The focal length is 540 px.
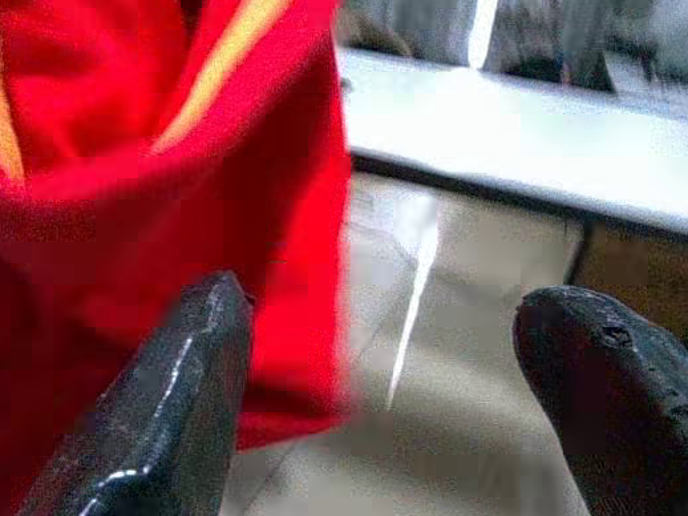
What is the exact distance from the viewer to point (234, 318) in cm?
8.5

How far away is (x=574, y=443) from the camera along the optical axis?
0.082 metres

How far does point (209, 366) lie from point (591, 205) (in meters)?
0.496

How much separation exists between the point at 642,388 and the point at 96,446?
65mm

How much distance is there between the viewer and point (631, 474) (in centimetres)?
6.8

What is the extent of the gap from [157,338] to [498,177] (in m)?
0.483

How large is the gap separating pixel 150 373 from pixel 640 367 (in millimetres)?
62

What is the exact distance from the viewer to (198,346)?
7.2cm

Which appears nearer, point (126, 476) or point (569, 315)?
point (126, 476)

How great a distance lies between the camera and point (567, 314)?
8.5cm

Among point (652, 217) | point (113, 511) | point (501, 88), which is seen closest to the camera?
point (113, 511)

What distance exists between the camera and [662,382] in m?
0.065

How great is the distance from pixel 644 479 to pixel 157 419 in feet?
0.195

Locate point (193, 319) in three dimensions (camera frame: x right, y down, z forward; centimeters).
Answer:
(-2.2, 0.9, 7.7)

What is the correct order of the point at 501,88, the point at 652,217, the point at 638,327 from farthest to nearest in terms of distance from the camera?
the point at 501,88, the point at 652,217, the point at 638,327

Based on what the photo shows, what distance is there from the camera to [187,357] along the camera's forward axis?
6.9 cm

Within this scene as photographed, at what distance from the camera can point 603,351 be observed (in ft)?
0.244

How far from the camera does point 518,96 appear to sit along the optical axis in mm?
846

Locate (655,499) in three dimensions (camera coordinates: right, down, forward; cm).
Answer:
(3.8, 2.9, 6.3)

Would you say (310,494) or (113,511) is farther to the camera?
(310,494)

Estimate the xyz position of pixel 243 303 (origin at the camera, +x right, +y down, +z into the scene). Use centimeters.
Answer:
(-1.7, 0.8, 9.3)

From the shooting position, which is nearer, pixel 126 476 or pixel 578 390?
pixel 126 476

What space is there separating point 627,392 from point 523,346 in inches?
1.23
